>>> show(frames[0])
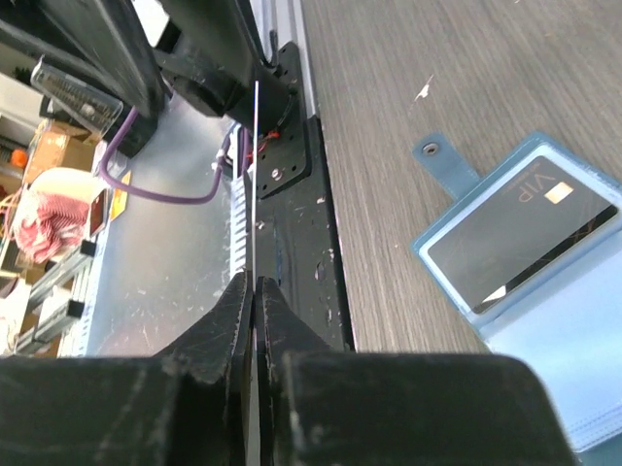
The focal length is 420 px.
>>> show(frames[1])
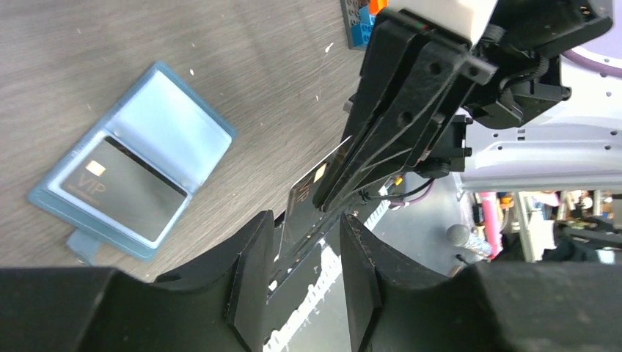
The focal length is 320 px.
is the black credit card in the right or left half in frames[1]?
left
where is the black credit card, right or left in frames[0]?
right
